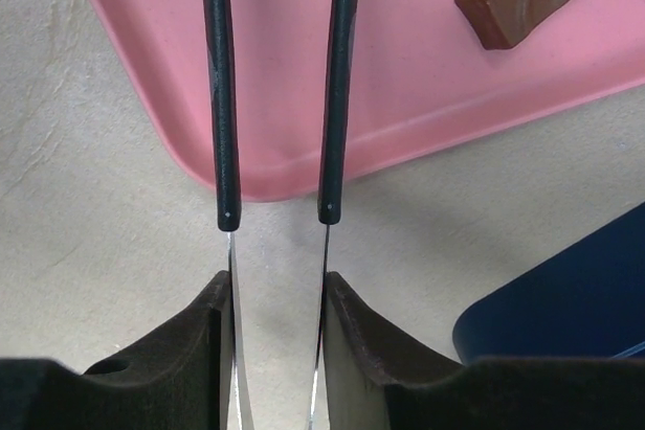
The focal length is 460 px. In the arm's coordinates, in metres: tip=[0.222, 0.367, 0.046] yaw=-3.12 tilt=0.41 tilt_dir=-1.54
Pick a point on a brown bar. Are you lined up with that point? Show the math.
Brown bar: pixel (505, 3)
Where the gripper would land: (280, 230)
Offset right in the image ~ 0.064 m
Offset up in the image ~ 0.082 m
Image right, in the arm's axes = (cos(yaw), sin(yaw)) = (cos(-3.12), sin(-3.12)) = (-1.000, -0.022)
Image up, in the arm's axes = (-sin(yaw), cos(yaw)) = (0.022, -1.000)
Move = offset right * image right + offset up * image up = 0.064 * (-1.000, -0.022) + 0.082 * (0.022, -1.000) = (-0.062, -0.083) m
New position = tip + move = (0.222, 0.367) + (-0.062, -0.083) = (0.160, 0.284) m
Distance to move = sqrt((-0.062)**2 + (-0.083)**2) = 0.104 m
Lined up (within 0.02 m)? 0.104 >= 0.02, so no
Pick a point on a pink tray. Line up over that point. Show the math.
Pink tray: pixel (443, 92)
Where the gripper would land: (280, 230)
Offset right in the image ~ 0.054 m
Offset up in the image ~ 0.055 m
Image right, in the arm's axes = (cos(yaw), sin(yaw)) = (cos(-3.12), sin(-3.12)) = (-1.000, -0.022)
Image up, in the arm's axes = (-sin(yaw), cos(yaw)) = (0.022, -1.000)
Move = offset right * image right + offset up * image up = 0.054 * (-1.000, -0.022) + 0.055 * (0.022, -1.000) = (-0.053, -0.056) m
New position = tip + move = (0.222, 0.367) + (-0.053, -0.056) = (0.169, 0.311) m
Distance to move = sqrt((-0.053)**2 + (-0.056)**2) = 0.077 m
Lined up already (within 0.02 m)? 0.077 >= 0.02, so no
